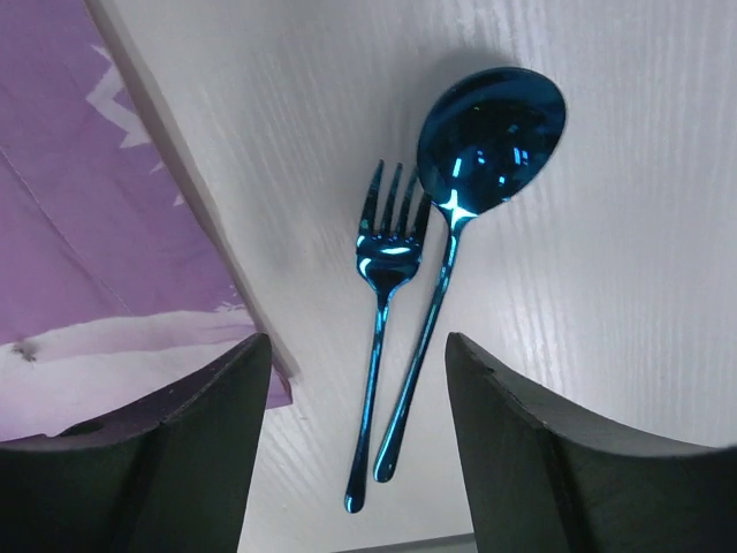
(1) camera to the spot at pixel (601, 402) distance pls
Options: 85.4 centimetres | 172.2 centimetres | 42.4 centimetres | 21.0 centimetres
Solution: 21.0 centimetres
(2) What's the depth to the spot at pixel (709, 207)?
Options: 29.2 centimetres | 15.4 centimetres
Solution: 15.4 centimetres
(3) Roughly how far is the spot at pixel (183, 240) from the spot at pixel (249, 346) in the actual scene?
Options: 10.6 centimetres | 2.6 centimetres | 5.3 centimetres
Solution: 5.3 centimetres
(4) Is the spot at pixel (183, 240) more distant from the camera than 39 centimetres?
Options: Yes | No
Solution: No
